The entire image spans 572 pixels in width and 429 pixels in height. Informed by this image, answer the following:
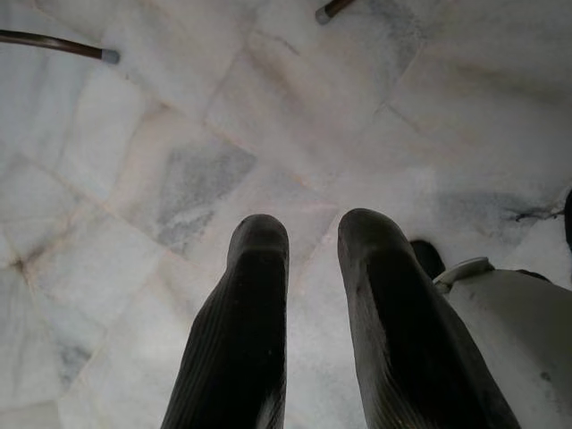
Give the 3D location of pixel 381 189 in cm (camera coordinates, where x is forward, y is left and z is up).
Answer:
(63.7, -15.9, 4.3)

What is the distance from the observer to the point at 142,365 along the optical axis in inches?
30.20

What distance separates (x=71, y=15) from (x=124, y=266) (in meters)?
0.545

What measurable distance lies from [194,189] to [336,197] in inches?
10.87

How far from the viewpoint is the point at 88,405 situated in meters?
0.804

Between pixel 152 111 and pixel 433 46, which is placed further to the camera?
pixel 152 111

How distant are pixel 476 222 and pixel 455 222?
0.034m

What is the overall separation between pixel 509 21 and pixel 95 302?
0.943 m

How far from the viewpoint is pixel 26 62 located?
81.4 centimetres

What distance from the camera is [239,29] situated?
676 millimetres

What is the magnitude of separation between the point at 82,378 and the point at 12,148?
1.778ft

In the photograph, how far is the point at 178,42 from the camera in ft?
2.307

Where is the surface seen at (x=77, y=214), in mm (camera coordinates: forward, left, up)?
(780, 458, 0)

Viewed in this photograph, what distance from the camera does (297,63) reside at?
0.657 metres

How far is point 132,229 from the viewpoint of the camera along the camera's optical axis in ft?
2.453

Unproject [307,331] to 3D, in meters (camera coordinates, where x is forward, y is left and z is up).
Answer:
(0.679, -0.032, -0.216)

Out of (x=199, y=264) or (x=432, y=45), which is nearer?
(x=432, y=45)

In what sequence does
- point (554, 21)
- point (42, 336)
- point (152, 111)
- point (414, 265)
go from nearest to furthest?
point (414, 265) < point (554, 21) < point (152, 111) < point (42, 336)

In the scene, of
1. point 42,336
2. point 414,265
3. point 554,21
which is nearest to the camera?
point 414,265

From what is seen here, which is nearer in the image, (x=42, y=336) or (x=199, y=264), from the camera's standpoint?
(x=199, y=264)

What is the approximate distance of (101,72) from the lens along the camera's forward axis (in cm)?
75.2

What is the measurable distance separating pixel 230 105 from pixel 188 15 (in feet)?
0.645

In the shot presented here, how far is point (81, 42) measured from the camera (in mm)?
764
